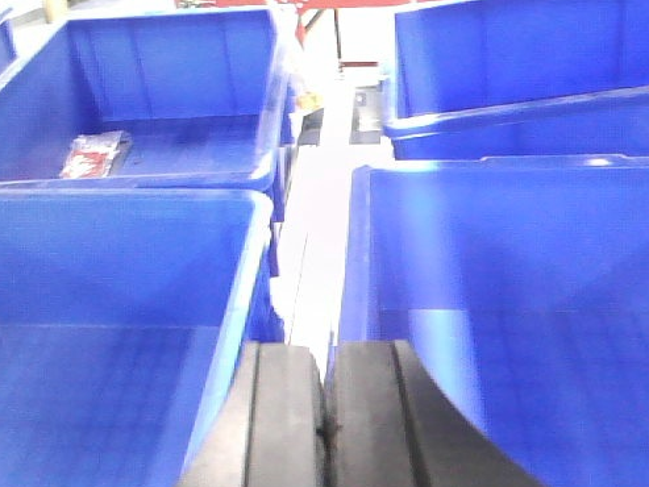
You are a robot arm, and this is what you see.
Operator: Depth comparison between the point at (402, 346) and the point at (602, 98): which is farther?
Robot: The point at (602, 98).
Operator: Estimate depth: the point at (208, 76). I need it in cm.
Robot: 94.5 centimetres.
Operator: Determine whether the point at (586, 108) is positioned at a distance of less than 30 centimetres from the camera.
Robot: No.
